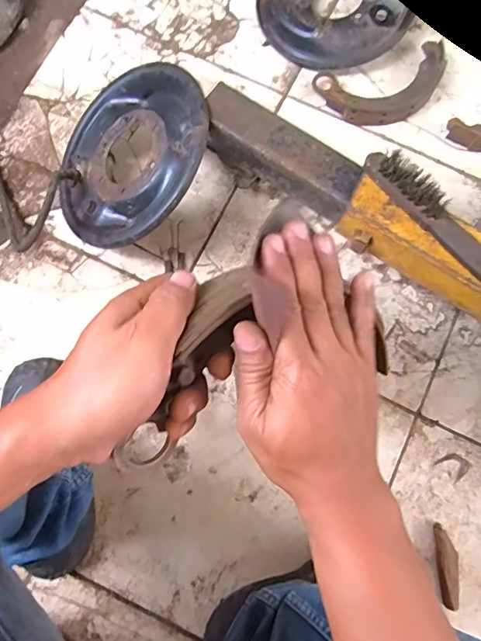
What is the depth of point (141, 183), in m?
0.655
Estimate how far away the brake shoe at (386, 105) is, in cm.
78.8
